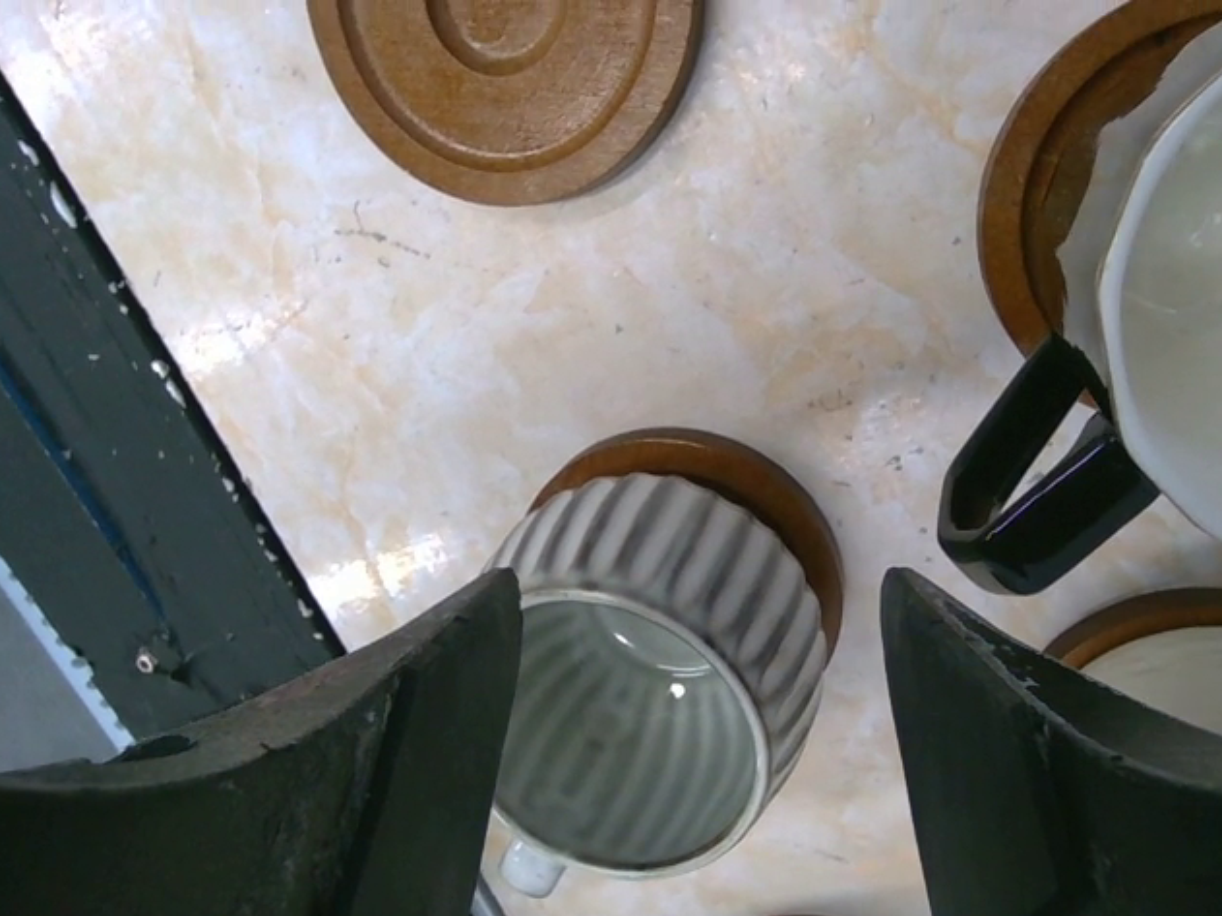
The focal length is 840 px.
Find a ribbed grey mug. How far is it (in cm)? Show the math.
Position in the image: (651, 547)
Endpoints: (657, 475), (663, 873)
Size in pixels = sqrt((663 - 657)**2 + (873 - 475)**2) = 398 px
Real size ~ 10.4 cm
Distance from the camera = focal length * real size / size in pixels = 840 * 10.4 / 398 = 21.9 cm
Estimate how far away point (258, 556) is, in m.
0.31
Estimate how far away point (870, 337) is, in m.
0.24
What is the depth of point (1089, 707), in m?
0.09
